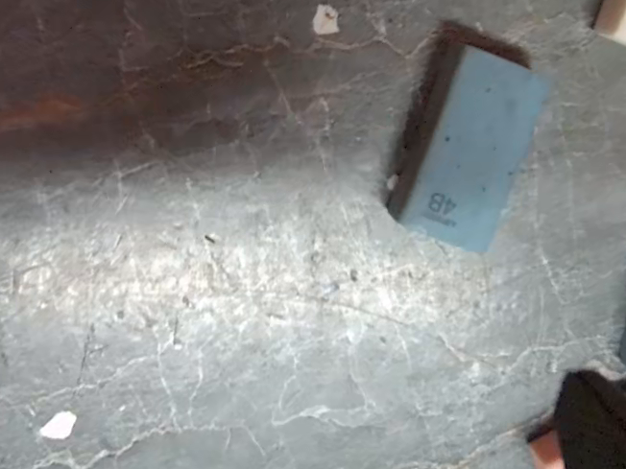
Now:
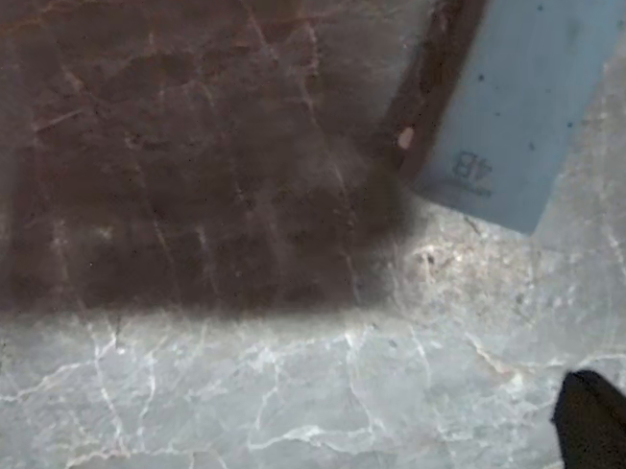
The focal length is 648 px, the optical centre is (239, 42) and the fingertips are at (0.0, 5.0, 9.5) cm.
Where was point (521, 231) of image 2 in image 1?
[477, 252]
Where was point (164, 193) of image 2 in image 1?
[214, 224]
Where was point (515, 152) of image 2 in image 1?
[472, 193]
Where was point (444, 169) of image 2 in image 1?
[421, 206]
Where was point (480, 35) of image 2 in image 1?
[446, 108]
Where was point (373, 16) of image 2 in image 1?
[369, 93]
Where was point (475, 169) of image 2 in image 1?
[444, 205]
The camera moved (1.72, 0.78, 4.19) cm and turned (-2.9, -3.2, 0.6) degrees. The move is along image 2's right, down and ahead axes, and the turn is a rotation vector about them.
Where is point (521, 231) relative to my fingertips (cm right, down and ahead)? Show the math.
Same point in image 1: (477, 252)
Lens distortion: small, but non-square pixels can throw off triangulation
Depth by eye ≈ 11.6 cm
Right of the camera ≈ 5.1 cm
Down from the camera ≈ 3.2 cm
From the fingertips = (right, down, depth) - fingertips = (5.1, 3.2, 11.6) - (0.0, 5.0, 9.5) = (5.1, -1.8, 2.1) cm
Is that point where the fingertips would close? no
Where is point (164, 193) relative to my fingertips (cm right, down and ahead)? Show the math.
Same point in image 1: (214, 224)
Lens distortion: small
Corrected for the turn = (214, 224) rotated by (2.9, 3.2, -0.6) degrees = (252, 189)
Disparity in x = 252 - 164 = 88 px
Pixels from centre = 252 - 239 = 13 px
Depth = (focal length * move right - pixels from centre * move ahead) / disparity = (648 * 1.72 - 13 * 4.19) / 88 = (1114.56 - 54.47) / 88 = 1060.09 / 88 = 12.0 cm
Right of the camera ≈ -1.4 cm
Down from the camera ≈ 2.6 cm
From the fingertips = (right, down, depth) - fingertips = (-1.4, 2.6, 12.0) - (0.0, 5.0, 9.5) = (-1.4, -2.4, 2.5) cm
Is that point where the fingertips would close? no
